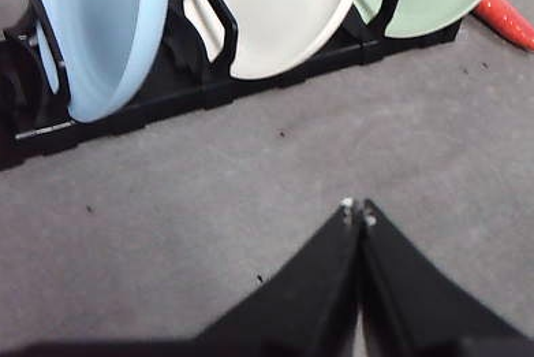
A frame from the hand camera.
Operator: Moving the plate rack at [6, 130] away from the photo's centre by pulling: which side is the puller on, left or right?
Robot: Left
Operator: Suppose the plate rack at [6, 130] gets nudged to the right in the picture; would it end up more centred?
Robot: Yes
